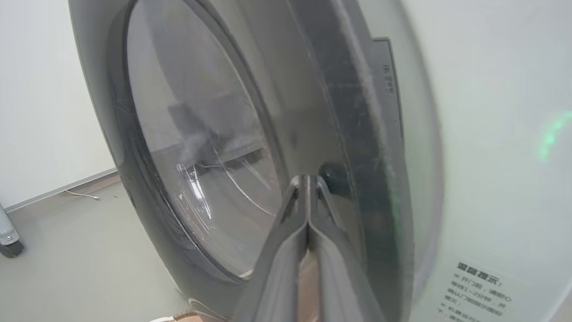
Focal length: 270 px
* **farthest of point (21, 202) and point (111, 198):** Point (111, 198).
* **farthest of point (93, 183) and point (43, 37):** Point (93, 183).
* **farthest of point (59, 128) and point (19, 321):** Point (59, 128).
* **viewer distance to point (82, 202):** 41.0 in.
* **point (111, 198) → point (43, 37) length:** 22.6 in.
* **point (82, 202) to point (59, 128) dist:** 13.2 in.
